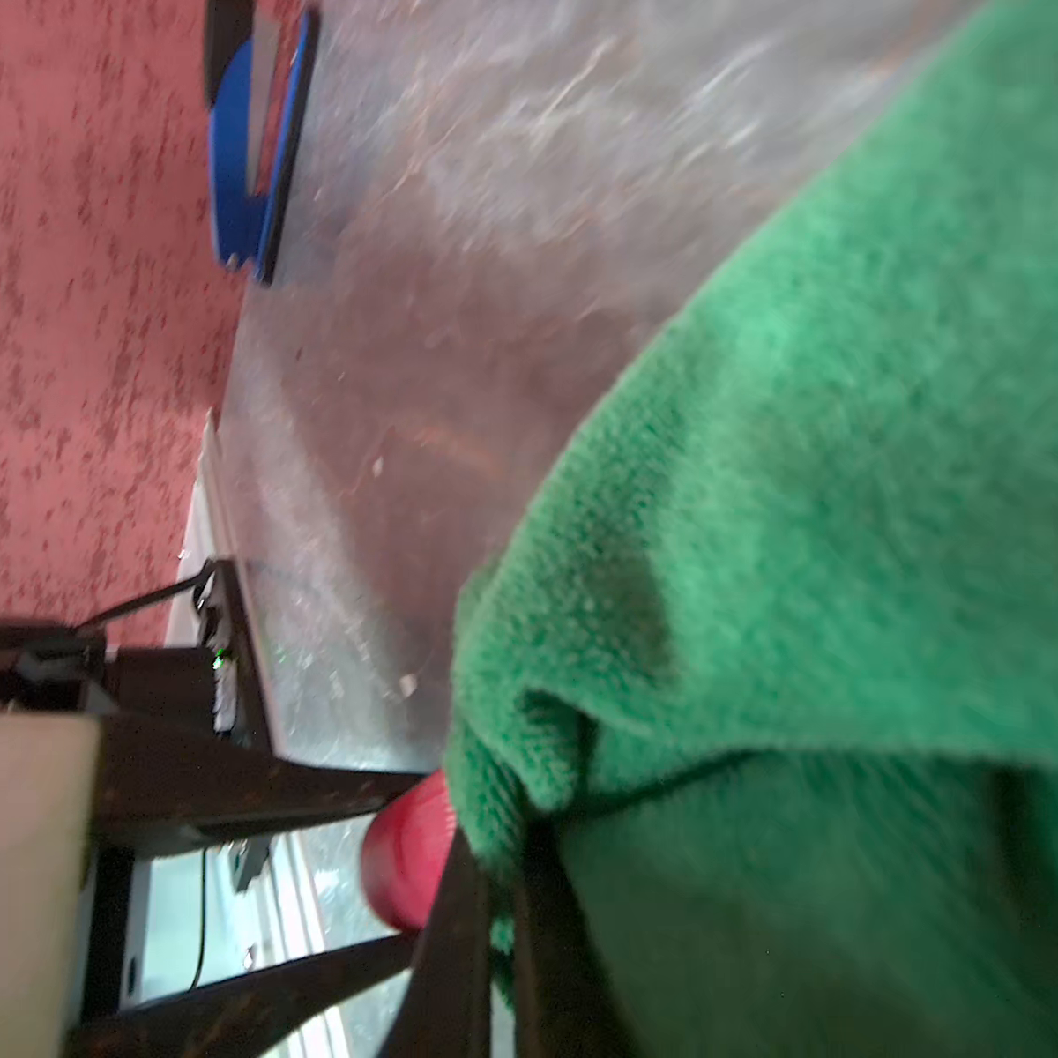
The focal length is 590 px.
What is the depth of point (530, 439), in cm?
15.3
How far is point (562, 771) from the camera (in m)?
0.081
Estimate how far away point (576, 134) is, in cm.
14.8
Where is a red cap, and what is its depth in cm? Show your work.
Location: (403, 853)
Endpoints: (384, 921), (426, 778)
Size in pixels = sqrt((426 - 384)^2 + (921 - 778)^2) = 149 px
Actual size ≈ 3.4 cm
Depth = focal length * actual size / size in pixels = 590 * 3.4 / 149 = 13.5 cm
